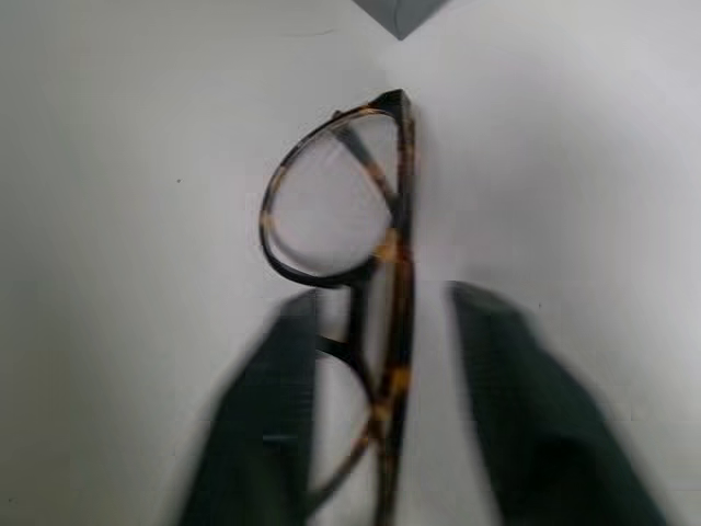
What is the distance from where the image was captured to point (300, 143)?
13.3 centimetres

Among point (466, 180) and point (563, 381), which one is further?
point (466, 180)

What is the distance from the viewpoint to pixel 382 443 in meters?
0.105

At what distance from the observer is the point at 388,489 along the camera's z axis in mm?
102

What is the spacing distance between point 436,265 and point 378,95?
5.7 centimetres

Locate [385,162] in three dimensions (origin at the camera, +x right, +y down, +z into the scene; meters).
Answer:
(0.012, -0.030, 0.128)

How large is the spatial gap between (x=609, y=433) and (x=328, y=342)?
6.2 cm

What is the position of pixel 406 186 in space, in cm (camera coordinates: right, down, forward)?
(1.8, -2.2, 12.4)

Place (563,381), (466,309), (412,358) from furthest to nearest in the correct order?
(412,358)
(466,309)
(563,381)

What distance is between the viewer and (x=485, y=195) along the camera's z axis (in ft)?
0.405

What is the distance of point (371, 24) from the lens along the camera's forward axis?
142 mm

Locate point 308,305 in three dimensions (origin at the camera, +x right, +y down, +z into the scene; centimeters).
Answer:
(-0.8, 0.9, 8.8)

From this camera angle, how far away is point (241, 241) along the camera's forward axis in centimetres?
12.7

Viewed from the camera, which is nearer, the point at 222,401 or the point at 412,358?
the point at 222,401

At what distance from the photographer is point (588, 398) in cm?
6.7

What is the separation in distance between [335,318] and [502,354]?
4.9cm

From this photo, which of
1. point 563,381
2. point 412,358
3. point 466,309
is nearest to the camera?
point 563,381

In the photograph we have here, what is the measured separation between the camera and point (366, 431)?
107 mm

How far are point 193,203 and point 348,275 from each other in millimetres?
53

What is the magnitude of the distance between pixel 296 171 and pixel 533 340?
8.5cm

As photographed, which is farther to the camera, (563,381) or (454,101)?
(454,101)

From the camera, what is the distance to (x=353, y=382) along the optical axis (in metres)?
0.108

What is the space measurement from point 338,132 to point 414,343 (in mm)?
67
